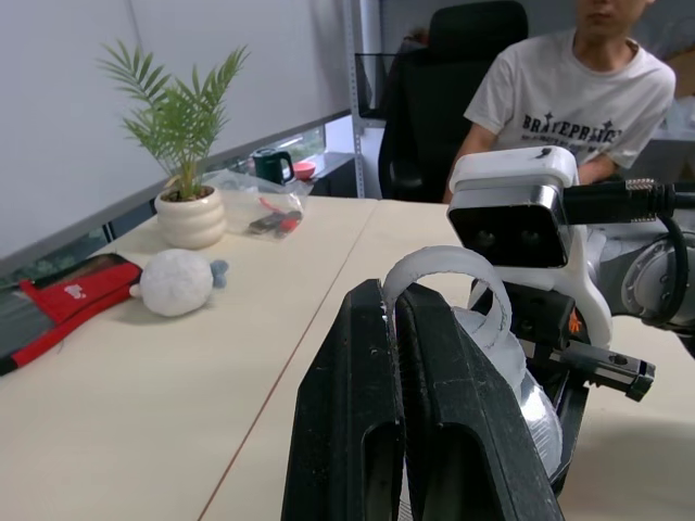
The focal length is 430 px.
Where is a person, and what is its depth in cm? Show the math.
Position in the image: (576, 99)
Endpoints: (491, 66), (672, 102)
Size in pixels = sqrt((672 - 491)^2 + (102 - 66)^2) = 185 px
Physical size: about 44.4 cm
Depth = focal length * physical size / size in pixels = 430 * 44.4 / 185 = 103.2 cm
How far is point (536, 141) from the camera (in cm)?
113.0
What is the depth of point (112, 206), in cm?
84.6
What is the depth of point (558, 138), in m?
1.111
